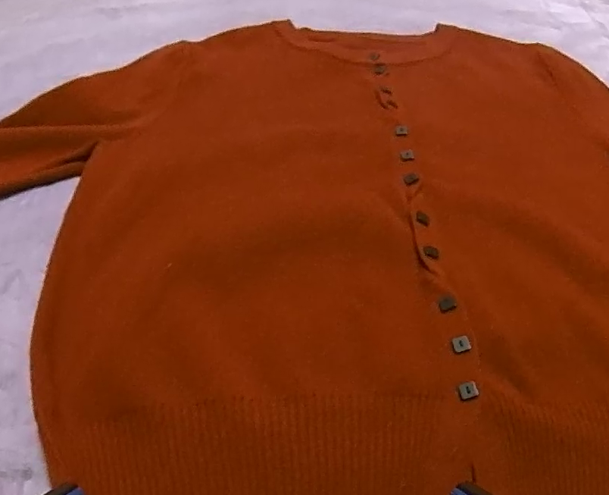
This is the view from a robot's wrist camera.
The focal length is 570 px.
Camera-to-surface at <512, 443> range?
26.6 cm
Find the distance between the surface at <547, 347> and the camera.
30.6 cm
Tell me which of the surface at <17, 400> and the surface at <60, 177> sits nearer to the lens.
the surface at <17, 400>
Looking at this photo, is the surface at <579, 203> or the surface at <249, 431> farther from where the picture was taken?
the surface at <579, 203>
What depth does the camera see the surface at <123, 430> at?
26.1 cm
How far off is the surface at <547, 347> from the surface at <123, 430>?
24.1 cm
